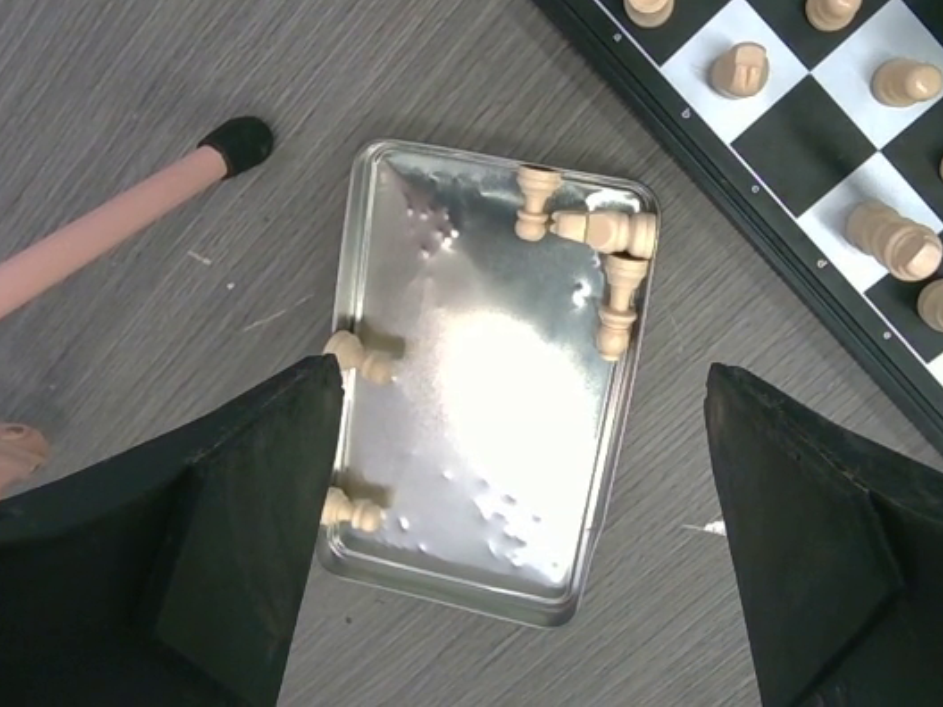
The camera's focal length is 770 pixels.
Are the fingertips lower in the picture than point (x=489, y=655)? No.
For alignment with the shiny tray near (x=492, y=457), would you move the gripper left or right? Left for the shiny tray near (x=492, y=457).
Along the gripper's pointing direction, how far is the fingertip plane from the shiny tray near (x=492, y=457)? Approx. 71 mm.
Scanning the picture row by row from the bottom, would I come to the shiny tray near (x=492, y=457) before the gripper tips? Yes.
